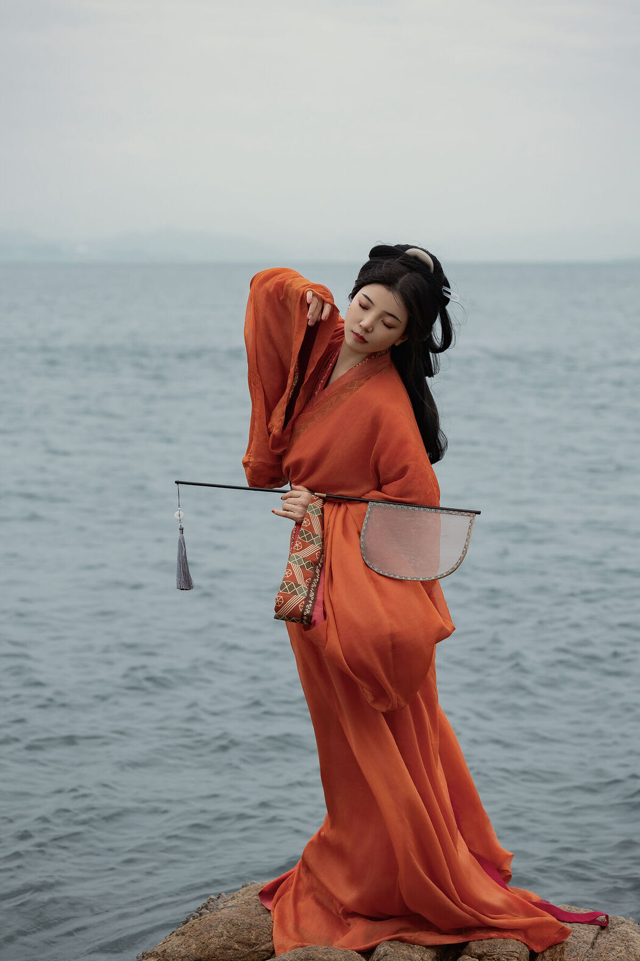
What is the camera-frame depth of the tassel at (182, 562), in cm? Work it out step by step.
Edge pixels: (180, 527), (191, 589)
Real span across the view ≈ 14.2 cm
Span in the image = √((191 - 180)² + (589 - 527)²) = 63 px
Focal length ≈ 1860 px
Distance from the camera = focal length · real span / span in the image = 1860 · 14.2 / 63 = 419.2 cm
